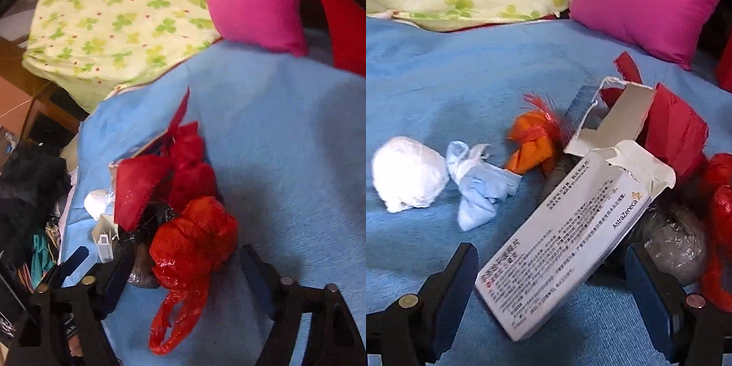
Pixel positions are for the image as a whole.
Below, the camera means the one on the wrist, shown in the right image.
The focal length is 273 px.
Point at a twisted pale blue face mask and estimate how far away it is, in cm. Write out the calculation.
Position in the image: (478, 185)
Opposite edges: (456, 187), (518, 174)
Size in the image = √((518 − 456)² + (187 − 174)²) = 63 px
Real size ≈ 4.5 cm
Depth = focal length × real size ÷ size in the image = 273 × 4.5 ÷ 63 = 19.5 cm
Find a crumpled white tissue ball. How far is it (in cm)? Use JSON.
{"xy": [409, 173], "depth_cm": 16.6}
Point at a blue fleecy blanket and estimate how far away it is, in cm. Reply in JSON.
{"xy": [382, 86], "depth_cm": 32.9}
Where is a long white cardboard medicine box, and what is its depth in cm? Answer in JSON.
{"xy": [572, 235], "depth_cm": 12.7}
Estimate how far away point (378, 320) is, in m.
0.066
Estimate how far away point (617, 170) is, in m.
0.124
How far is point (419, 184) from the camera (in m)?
0.170
